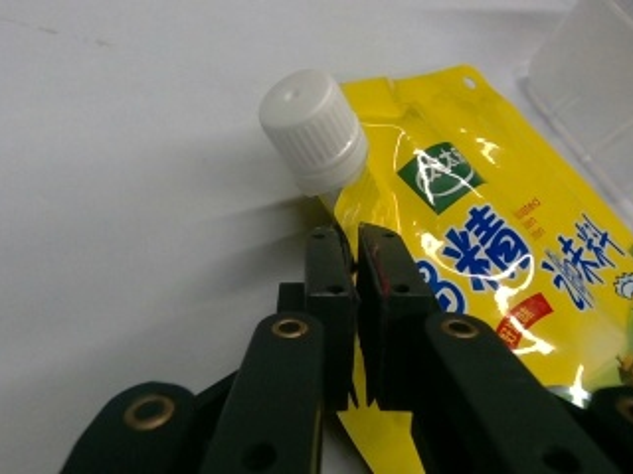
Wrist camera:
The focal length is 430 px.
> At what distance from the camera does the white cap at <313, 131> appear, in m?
Maybe 0.089 meters.
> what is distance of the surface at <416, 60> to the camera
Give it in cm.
Depth: 19.7 centimeters.
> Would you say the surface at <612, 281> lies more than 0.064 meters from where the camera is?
Yes.
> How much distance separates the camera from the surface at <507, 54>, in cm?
It's roughly 23.8 centimeters from the lens.
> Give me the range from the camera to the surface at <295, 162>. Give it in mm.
Roughly 94 millimeters from the viewpoint.
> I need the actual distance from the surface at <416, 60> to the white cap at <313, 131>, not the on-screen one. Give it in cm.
About 13.2 centimeters, straight-line.
